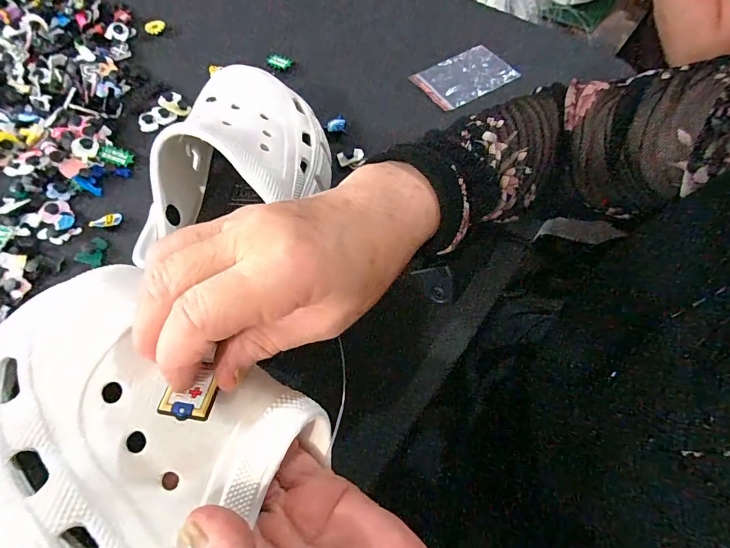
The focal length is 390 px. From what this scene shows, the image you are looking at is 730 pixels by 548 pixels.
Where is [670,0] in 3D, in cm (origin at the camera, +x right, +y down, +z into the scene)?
(43.4, -38.8, 55.9)

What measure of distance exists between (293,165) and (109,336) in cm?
17.8

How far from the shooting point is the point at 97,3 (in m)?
0.522

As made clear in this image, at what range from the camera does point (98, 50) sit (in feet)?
1.568

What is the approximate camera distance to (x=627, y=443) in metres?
0.266

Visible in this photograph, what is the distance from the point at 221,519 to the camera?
15.1 cm

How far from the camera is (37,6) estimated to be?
1.708ft

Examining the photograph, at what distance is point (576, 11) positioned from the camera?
2.262 feet

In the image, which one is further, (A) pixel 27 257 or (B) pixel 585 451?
(A) pixel 27 257

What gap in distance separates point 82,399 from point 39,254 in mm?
264

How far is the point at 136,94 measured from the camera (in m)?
0.458

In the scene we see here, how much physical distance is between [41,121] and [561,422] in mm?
578

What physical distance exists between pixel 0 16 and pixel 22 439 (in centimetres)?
61.4

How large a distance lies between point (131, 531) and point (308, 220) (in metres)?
0.140

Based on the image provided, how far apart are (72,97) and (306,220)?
0.436 metres

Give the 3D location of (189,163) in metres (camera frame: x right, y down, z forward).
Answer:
(-0.141, -0.089, 0.317)

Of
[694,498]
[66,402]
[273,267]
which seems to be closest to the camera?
[273,267]

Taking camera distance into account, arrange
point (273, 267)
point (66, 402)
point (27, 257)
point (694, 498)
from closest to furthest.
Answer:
point (273, 267) → point (66, 402) → point (694, 498) → point (27, 257)

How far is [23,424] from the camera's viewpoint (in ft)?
0.513

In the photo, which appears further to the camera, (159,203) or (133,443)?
(159,203)

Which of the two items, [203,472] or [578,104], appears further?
[578,104]

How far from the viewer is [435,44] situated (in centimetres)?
61.5

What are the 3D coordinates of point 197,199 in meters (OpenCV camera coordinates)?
(-0.135, -0.060, 0.317)
